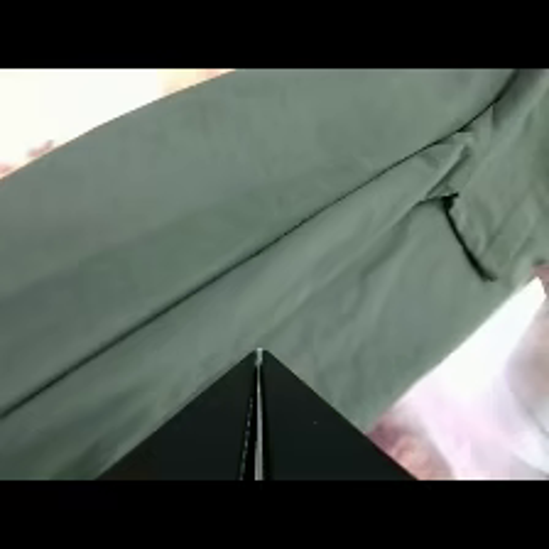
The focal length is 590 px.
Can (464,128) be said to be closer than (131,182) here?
No

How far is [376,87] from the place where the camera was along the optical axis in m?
0.355

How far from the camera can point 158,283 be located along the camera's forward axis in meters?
0.274

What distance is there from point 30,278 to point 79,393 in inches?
2.12

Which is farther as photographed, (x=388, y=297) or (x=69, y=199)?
(x=388, y=297)

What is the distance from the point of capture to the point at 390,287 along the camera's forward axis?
36.5cm

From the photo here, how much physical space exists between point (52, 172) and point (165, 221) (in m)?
0.055

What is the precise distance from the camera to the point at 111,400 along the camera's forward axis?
0.262 m

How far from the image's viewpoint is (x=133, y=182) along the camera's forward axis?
26.6 cm

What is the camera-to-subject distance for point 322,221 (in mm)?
327

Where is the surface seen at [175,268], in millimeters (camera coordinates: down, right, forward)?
(-7, -38, 278)

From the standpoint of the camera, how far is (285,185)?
31.7 cm

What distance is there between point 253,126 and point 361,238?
94 millimetres

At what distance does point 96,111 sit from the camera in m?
0.257

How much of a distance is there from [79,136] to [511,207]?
0.319m

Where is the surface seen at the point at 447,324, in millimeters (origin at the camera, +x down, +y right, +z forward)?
(27, 127, 391)

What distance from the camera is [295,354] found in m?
0.323

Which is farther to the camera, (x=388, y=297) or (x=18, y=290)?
(x=388, y=297)

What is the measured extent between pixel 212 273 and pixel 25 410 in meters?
0.105

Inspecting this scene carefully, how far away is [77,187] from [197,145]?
2.51 inches

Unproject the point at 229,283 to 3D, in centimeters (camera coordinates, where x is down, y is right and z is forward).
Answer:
(0.0, -1.4, 29.6)
